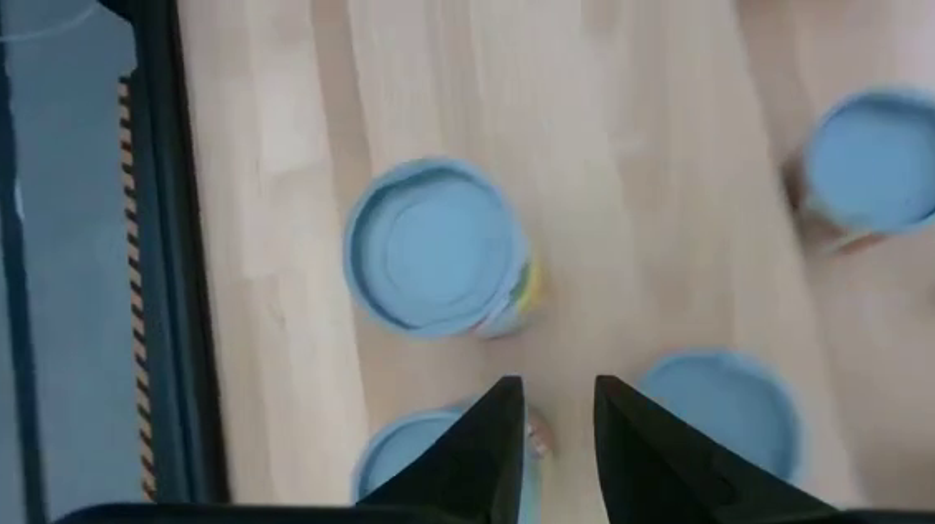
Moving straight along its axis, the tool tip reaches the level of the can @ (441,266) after 9 centimeters.
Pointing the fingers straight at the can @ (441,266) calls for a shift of 3 centimeters to the left and 0 centimeters up.
